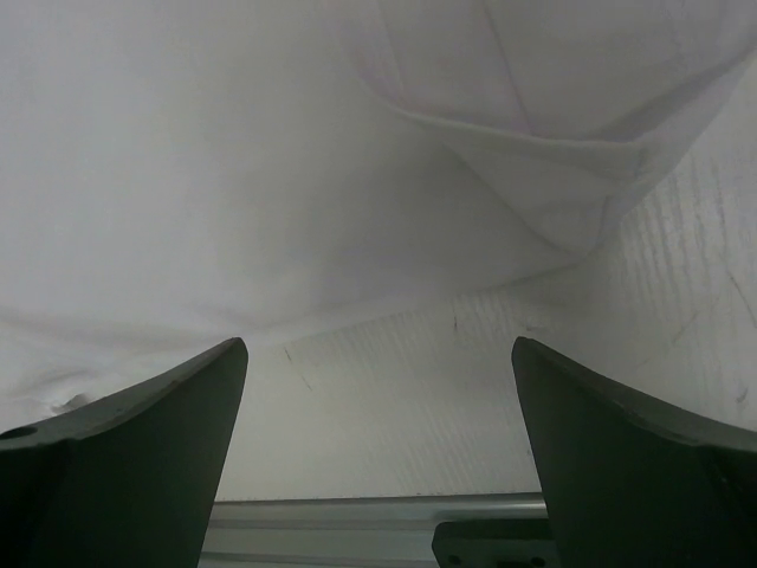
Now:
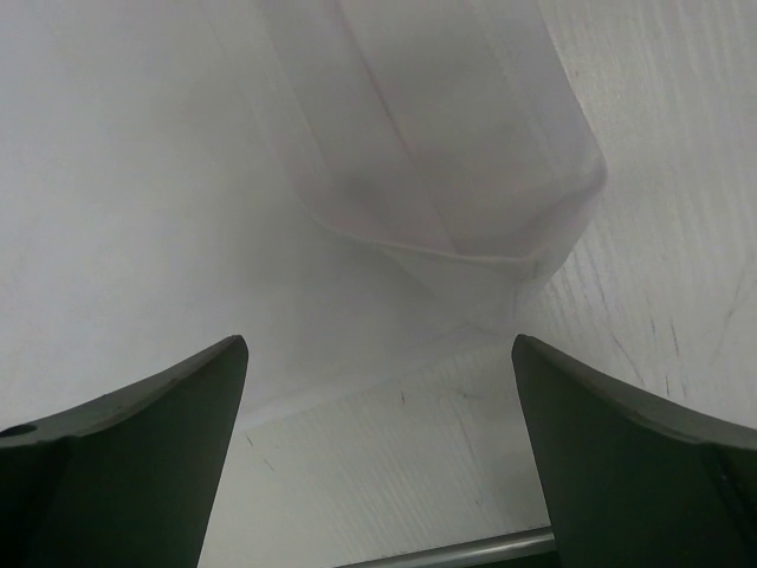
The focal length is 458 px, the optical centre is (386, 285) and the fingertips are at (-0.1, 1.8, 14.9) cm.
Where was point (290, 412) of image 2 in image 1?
[329, 328]
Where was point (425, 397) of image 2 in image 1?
[480, 325]
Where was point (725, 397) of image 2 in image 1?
out of view
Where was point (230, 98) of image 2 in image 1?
out of view
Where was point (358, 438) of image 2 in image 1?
[402, 364]
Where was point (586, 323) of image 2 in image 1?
[693, 252]
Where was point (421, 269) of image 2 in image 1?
[490, 165]
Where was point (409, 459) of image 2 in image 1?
[456, 393]
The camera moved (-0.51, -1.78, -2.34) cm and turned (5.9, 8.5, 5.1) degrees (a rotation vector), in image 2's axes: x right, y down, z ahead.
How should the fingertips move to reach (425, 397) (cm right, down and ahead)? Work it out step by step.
Same point in image 1: (480, 325)
Lens distortion: small
With the camera's turn undone = (480, 325) rotated by (-5.9, -8.5, -5.1) degrees = (417, 366)
Parallax in y = 366 - 397 = -31 px
Pixels from centre = 366 - 285 = 81 px
Depth = (focal length · move down - pixels from centre · move ahead) / parallax = (458 · (-1.78) - 81 · (-2.34)) / (-31) = (-815.24 - (-189.54)) / (-31) = -625.7 / (-31) = 20.2 cm
Right of the camera = (x - centre x) · depth / focal length = (425 - 386) · 20.2 / 458 = 1.7 cm
Down from the camera = (y - centre y) · depth / focal length = (397 - 285) · 20.2 / 458 = 4.9 cm
Offset = (right, down, depth) - fingertips = (1.7, 4.9, 20.2) - (-0.1, 1.8, 14.9) = (1.8, 3.1, 5.3) cm
Between the fingers? no
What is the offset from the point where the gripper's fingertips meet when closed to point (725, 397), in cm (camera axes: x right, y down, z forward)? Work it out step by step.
Same point in image 1: out of view, so can't triangulate
Depth by eye ≈ 18.2 cm
Right of the camera = (x - centre x) · depth / focal length = (725 - 386) · 18.2 / 458 = 13.5 cm
Down from the camera = (y - centre y) · depth / focal length = (397 - 285) · 18.2 / 458 = 4.5 cm
Offset = (right, down, depth) - fingertips = (13.5, 4.5, 18.2) - (-0.1, 1.8, 14.9) = (13.6, 2.7, 3.3) cm
Between the fingers? no
